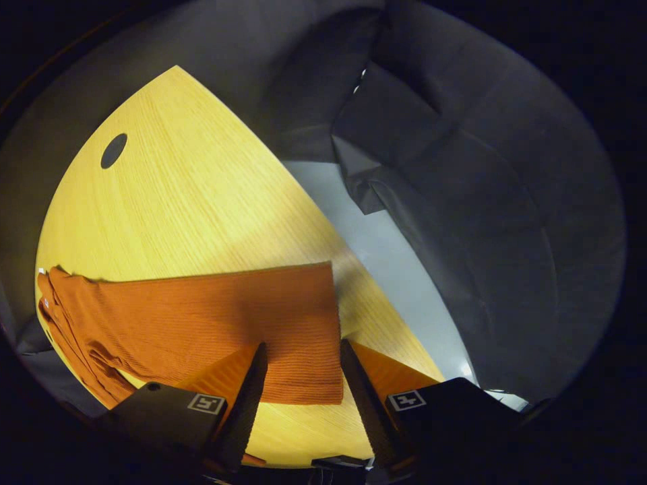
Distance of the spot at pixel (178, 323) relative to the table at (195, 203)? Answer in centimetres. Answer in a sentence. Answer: The direct distance between the table at (195, 203) and the spot at pixel (178, 323) works out to 9.5 centimetres.
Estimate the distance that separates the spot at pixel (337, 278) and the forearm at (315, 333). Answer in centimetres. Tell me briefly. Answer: I can't find the forearm in this picture.
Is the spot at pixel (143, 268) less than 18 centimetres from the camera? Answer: yes
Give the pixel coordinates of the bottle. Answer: This image doesn't seem to have a bottle in it.
